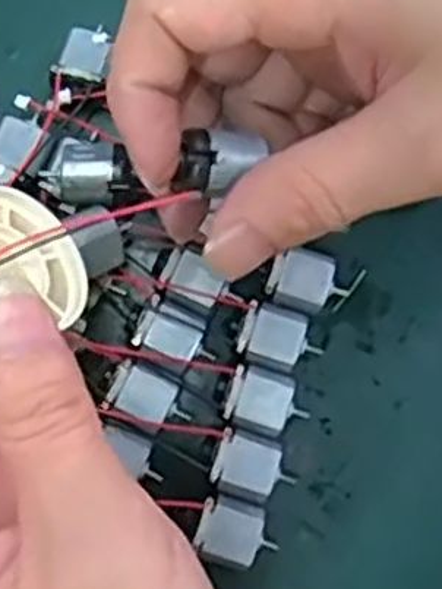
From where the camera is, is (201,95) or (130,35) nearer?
(130,35)

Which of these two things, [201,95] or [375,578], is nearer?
[201,95]

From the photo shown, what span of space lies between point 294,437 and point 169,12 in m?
0.157

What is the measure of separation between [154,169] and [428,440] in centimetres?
14.5

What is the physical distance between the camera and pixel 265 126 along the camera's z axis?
245 millimetres

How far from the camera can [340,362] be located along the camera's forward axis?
1.032 feet

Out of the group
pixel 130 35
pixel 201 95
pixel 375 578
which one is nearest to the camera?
pixel 130 35

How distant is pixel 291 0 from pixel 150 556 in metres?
0.118

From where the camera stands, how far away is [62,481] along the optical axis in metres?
0.195

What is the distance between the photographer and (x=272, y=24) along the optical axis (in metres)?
0.203

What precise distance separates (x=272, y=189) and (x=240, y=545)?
0.414 feet

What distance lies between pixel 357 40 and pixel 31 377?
0.327 ft

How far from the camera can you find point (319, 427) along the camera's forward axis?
12.28 inches

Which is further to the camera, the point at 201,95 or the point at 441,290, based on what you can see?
the point at 441,290

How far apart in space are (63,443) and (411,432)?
0.148m

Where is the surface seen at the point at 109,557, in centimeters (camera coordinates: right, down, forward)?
(-2.2, 5.0, 19.1)

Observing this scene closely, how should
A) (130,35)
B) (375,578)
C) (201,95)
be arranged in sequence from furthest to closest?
(375,578) → (201,95) → (130,35)

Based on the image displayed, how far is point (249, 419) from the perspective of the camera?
0.296 metres

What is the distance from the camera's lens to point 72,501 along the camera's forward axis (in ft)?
0.636

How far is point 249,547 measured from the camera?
0.294 metres

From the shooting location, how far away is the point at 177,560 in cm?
20.0

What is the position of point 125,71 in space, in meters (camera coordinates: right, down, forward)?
(-0.022, -0.050, 0.209)

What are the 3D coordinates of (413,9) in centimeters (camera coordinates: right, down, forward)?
(4.0, -5.9, 19.2)
